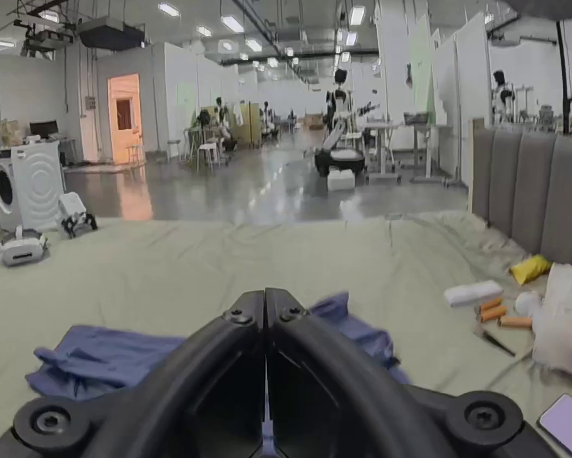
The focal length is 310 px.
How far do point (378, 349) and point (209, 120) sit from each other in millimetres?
6625

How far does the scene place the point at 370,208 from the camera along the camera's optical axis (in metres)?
2.936

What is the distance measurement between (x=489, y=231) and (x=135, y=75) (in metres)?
7.939

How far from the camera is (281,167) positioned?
5371mm

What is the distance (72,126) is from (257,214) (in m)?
6.652

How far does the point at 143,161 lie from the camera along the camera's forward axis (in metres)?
6.795

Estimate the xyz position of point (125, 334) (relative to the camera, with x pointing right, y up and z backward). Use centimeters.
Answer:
(-33.2, -24.0, -58.6)

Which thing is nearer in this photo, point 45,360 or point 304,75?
point 45,360

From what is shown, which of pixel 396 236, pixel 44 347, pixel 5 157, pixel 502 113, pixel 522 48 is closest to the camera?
pixel 44 347

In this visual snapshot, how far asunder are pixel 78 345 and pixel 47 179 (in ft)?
8.803

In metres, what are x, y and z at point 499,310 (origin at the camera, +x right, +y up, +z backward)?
(0.453, -0.199, -0.561)

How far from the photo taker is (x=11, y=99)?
193.24 inches

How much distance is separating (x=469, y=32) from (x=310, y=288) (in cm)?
303.3

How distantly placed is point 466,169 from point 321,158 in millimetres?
1973

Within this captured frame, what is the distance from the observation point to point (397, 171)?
14.122 ft

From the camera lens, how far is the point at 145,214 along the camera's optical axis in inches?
124.50

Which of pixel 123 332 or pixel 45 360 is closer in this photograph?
pixel 45 360

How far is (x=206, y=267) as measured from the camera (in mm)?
902

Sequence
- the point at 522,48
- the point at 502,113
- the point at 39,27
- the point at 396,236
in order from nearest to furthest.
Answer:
1. the point at 396,236
2. the point at 502,113
3. the point at 39,27
4. the point at 522,48

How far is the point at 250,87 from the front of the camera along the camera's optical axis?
23.606ft

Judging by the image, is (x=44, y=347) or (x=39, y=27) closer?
(x=44, y=347)

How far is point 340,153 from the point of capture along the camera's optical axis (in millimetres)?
4167

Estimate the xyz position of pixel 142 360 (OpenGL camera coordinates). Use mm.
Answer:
(-258, -258, -514)
